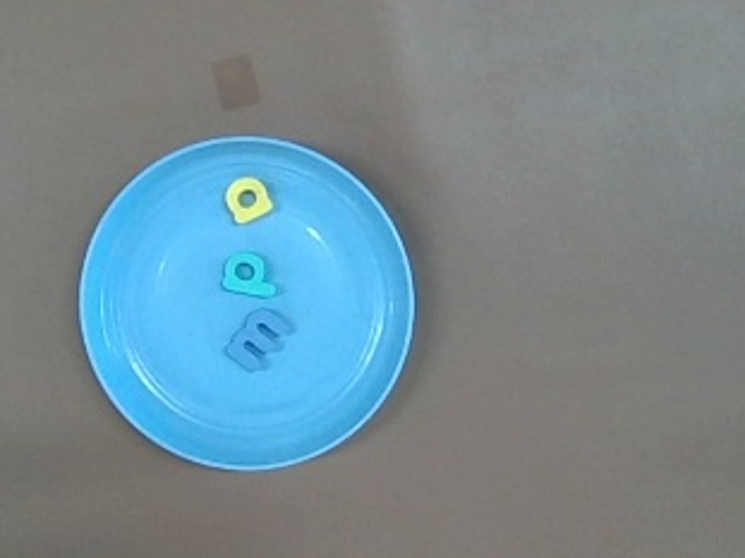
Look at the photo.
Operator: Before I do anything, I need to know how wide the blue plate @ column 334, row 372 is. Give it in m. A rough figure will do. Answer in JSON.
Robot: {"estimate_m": 0.20}
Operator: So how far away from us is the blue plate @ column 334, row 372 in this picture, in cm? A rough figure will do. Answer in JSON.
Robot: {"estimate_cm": 57}
